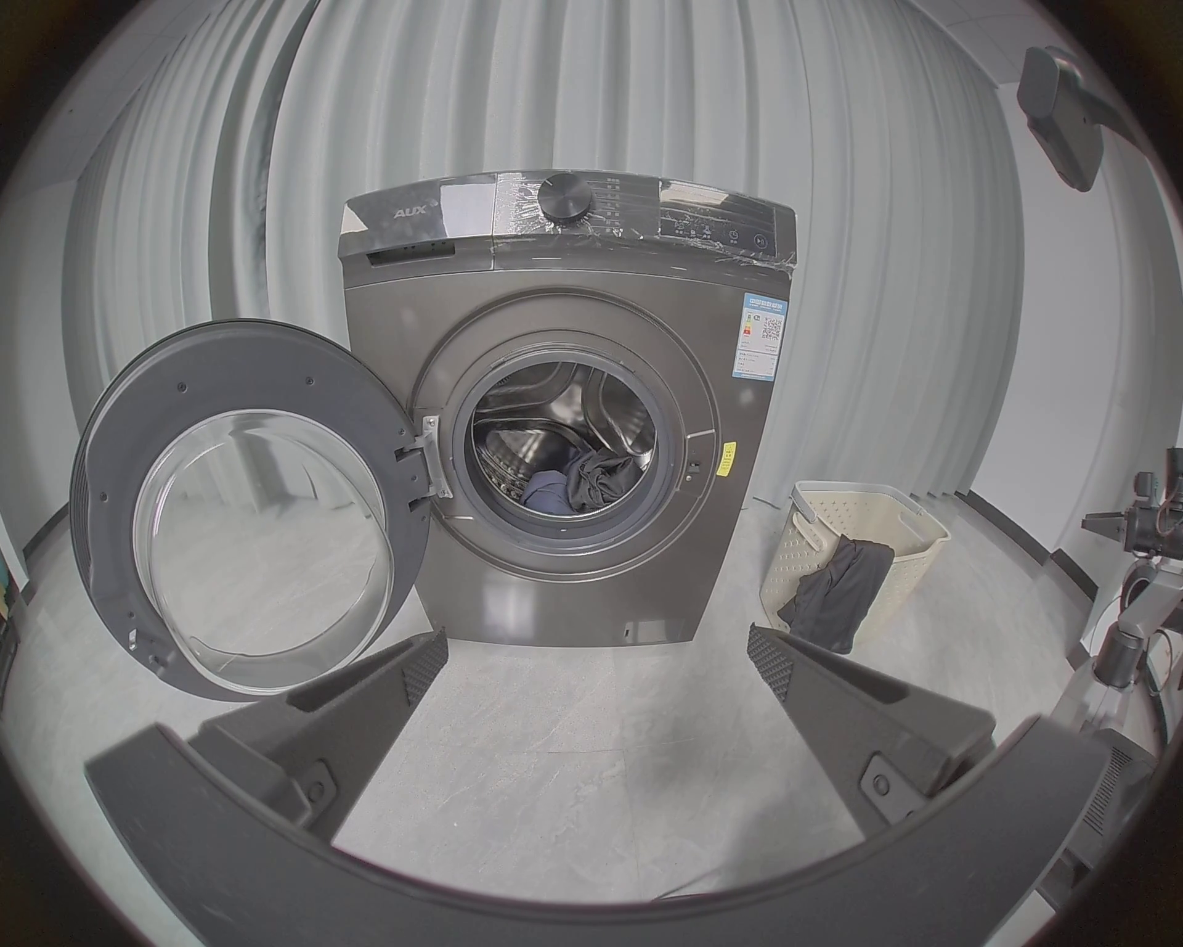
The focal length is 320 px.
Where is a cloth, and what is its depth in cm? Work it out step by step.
Pixel: (601, 475)
Edges: (567, 493), (634, 460)
Size in the image = sqrt((634 - 567)^2 + (493 - 460)^2) = 75 px
Real size ≈ 15.1 cm
Depth = focal length * real size / size in the image = 320 * 15.1 / 75 = 64.4 cm
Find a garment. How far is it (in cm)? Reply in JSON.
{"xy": [544, 494], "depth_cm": 64.9}
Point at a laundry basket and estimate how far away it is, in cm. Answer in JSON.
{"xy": [827, 508], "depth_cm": 72.2}
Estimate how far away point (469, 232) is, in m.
0.304
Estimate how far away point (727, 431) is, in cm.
44.3
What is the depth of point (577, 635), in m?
0.645
